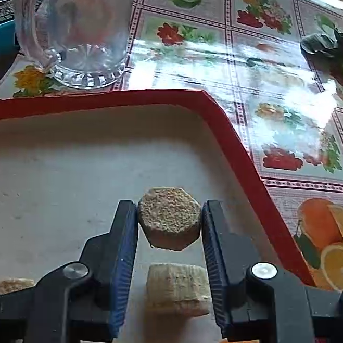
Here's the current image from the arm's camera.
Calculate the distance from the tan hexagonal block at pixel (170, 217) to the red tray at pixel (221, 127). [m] 0.153 m
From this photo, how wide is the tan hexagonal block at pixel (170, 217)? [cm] 2.2 cm
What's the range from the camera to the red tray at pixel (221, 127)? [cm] 25.7 cm
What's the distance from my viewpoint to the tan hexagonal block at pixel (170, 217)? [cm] 11.3 cm
